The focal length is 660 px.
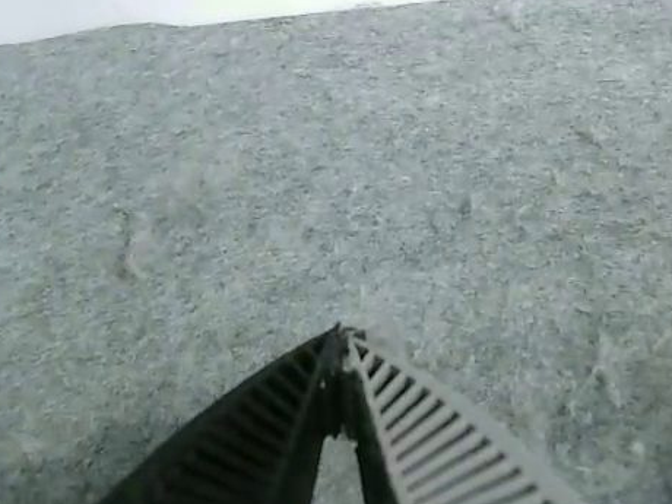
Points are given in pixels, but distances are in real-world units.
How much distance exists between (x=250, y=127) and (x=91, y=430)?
0.17 meters

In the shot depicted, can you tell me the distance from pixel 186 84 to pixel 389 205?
157 mm

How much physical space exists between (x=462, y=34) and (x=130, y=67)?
193 mm

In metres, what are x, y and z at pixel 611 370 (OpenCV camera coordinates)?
(0.091, 0.039, 0.214)

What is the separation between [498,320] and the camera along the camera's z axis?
234mm

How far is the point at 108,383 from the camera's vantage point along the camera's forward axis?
0.23m

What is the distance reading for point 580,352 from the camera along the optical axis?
22.0cm

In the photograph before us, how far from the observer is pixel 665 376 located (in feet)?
0.69

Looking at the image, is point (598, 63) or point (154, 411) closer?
point (154, 411)

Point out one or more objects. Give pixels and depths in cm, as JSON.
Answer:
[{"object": "carpet", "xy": [500, 155], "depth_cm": 29.9}]

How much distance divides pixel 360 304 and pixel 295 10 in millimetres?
248

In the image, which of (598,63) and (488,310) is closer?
(488,310)

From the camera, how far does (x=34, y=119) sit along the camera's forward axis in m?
0.36

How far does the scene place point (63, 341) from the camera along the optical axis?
0.25m

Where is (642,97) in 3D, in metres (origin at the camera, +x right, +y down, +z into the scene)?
(0.153, -0.077, 0.320)

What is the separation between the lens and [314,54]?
38.2 cm

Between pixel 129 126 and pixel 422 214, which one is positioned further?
pixel 129 126

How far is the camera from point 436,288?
0.812 feet
